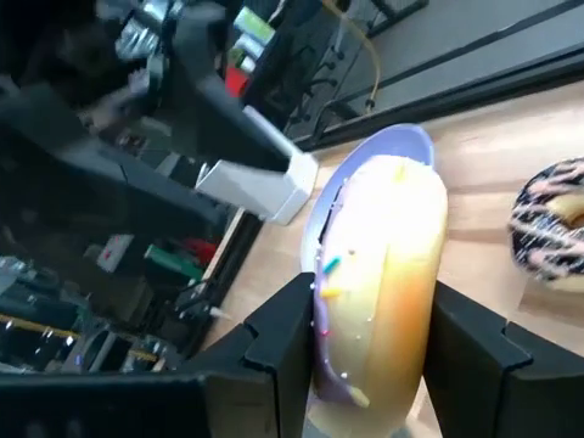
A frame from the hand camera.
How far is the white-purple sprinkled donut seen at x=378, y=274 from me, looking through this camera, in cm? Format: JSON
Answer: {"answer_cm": 8.0}
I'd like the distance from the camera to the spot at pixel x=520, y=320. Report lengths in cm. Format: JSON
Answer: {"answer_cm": 23.2}
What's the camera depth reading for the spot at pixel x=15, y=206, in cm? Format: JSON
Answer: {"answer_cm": 14.4}
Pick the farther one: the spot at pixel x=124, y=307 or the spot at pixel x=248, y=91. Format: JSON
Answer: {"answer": "spot at pixel x=248, y=91"}
